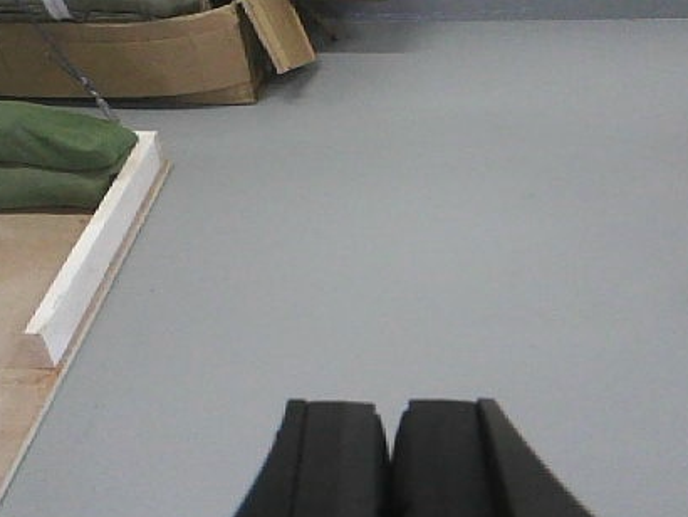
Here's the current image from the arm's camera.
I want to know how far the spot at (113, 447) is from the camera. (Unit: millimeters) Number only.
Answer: 1297
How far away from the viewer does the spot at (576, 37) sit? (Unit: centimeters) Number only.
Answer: 239.7
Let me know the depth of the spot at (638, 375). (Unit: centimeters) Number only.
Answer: 134.6
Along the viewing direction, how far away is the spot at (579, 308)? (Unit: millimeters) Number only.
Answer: 1482
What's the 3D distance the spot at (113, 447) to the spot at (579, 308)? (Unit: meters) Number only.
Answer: 0.817
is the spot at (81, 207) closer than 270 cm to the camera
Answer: Yep.
